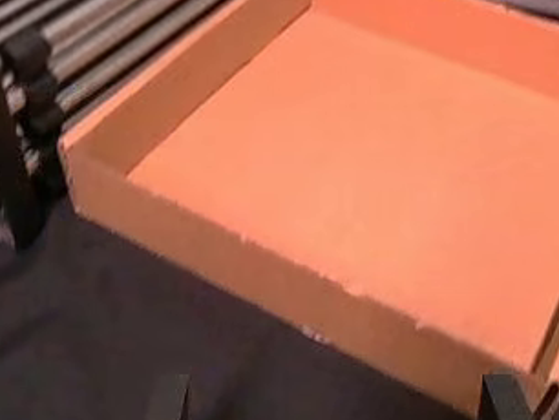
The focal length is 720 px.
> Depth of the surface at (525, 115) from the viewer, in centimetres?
approximately 36.0 cm
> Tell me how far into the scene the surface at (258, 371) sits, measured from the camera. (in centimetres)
approximately 25.9 cm
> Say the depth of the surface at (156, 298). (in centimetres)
approximately 27.9 cm
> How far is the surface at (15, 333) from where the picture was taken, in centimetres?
approximately 26.7 cm
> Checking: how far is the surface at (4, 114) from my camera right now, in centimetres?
approximately 24.9 cm
